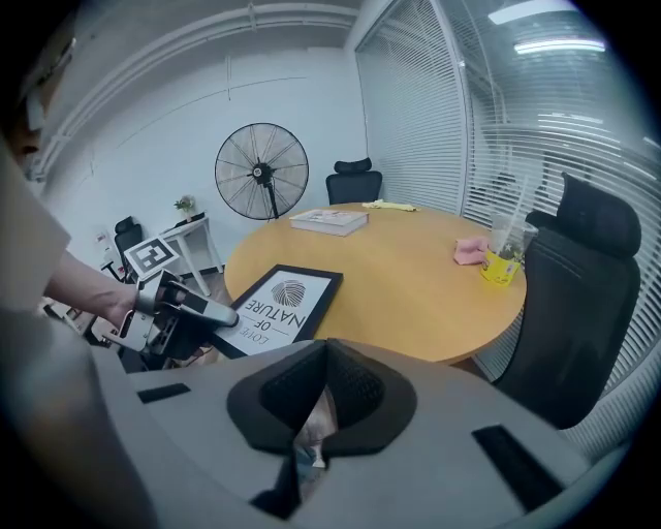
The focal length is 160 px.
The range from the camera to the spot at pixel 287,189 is 47.3 inches.
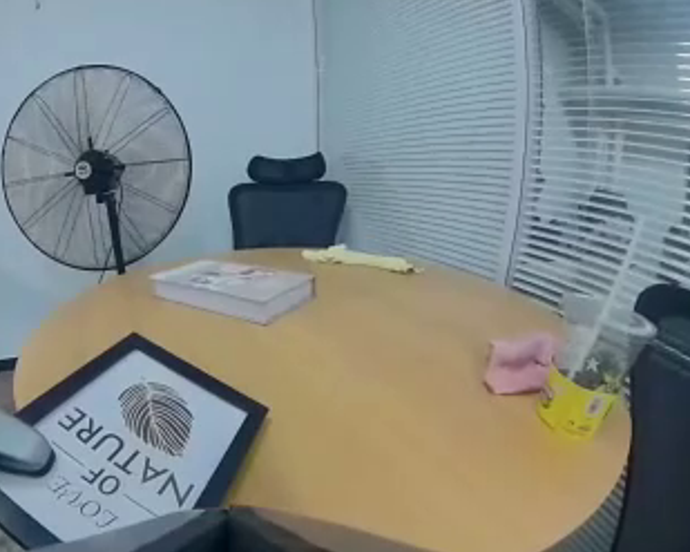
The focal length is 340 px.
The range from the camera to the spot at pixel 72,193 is 40.0 inches.
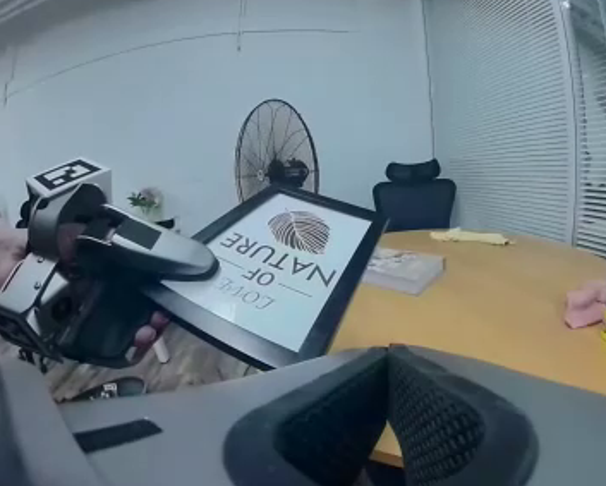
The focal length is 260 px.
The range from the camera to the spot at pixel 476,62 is 37.1 inches.
